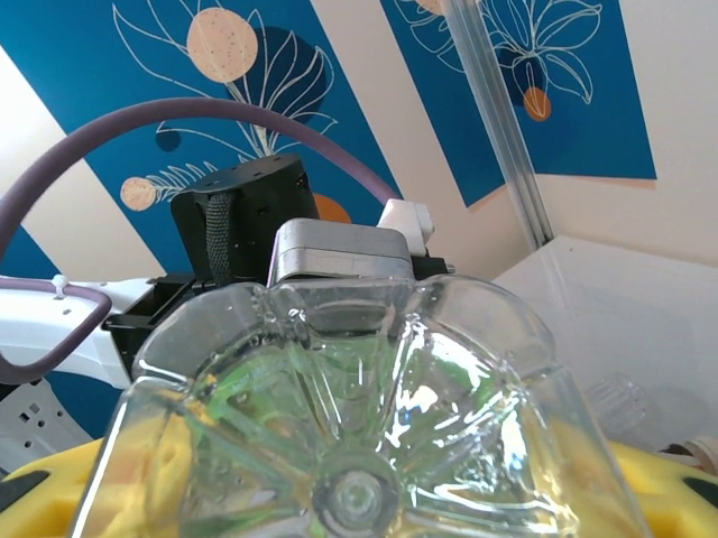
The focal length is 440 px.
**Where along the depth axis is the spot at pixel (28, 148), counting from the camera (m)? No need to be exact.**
Depth: 0.60 meters.

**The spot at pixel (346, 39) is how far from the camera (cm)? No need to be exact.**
71 centimeters or so.

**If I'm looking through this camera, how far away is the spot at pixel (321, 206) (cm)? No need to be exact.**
The depth is 75 centimeters.

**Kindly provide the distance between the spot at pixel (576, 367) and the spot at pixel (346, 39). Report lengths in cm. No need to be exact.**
Around 60 centimeters.

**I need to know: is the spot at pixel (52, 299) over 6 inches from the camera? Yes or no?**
Yes

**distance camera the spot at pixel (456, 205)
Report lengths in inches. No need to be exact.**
The spot at pixel (456, 205) sits about 33 inches away.

